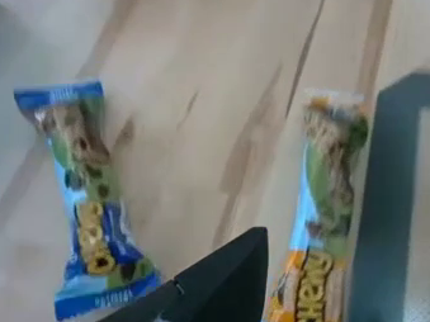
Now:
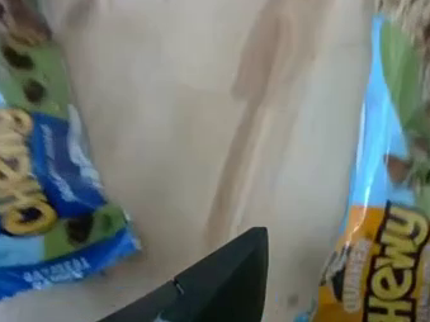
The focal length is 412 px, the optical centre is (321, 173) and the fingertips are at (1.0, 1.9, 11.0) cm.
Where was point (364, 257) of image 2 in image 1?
[294, 279]
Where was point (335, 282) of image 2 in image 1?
[279, 294]
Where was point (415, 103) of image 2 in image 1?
[324, 191]
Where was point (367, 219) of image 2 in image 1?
[296, 257]
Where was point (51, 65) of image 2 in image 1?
[110, 174]
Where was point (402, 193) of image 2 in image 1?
[316, 241]
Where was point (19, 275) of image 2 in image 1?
[92, 300]
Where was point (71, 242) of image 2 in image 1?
[123, 280]
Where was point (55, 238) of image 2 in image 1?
[114, 277]
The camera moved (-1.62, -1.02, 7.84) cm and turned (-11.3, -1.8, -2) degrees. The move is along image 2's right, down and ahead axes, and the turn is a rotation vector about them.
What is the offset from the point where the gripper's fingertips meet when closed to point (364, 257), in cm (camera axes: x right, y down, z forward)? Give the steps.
In image 1: (294, 279)
Lens distortion: small
Without the rotation = (294, 279) rotated by (11.3, 1.8, 2) degrees = (305, 195)
Shift in y = 195 - 257 = -62 px
Pixels from centre = 195 - 173 = 22 px
Depth = (focal length · move down - pixels from centre · move ahead) / shift = (412 · (-1.02) - 22 · 7.84) / (-62) = (-420.24 - 172.48) / (-62) = -592.72 / (-62) = 9.6 cm
Right of the camera = (x - centre x) · depth / focal length = (364 - 321) · 9.6 / 412 = 1.0 cm
Down from the camera = (y - centre y) · depth / focal length = (257 - 173) · 9.6 / 412 = 2.0 cm
From the fingertips = (right, down, depth) - fingertips = (1.0, 2.0, 9.6) - (1.0, 1.9, 11.0) = (0.0, 0.1, -1.4) cm
If I closed now, would that point be between the fingertips? yes
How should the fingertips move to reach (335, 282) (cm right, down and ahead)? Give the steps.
In image 1: (279, 294)
Lens distortion: small
Without the rotation = (279, 294) rotated by (11.3, 1.8, 2) degrees = (291, 208)
Shift in y = 208 - 282 = -74 px
Pixels from centre = 208 - 173 = 35 px
Depth = (focal length · move down - pixels from centre · move ahead) / shift = (412 · (-1.02) - 35 · 7.84) / (-74) = (-420.24 - 274.4) / (-74) = -694.64 / (-74) = 9.4 cm
Right of the camera = (x - centre x) · depth / focal length = (335 - 321) · 9.4 / 412 = 0.3 cm
Down from the camera = (y - centre y) · depth / focal length = (282 - 173) · 9.4 / 412 = 2.5 cm
From the fingertips = (right, down, depth) - fingertips = (0.3, 2.5, 9.4) - (1.0, 1.9, 11.0) = (-0.7, 0.6, -1.6) cm
If I closed now, would that point be between the fingertips? yes
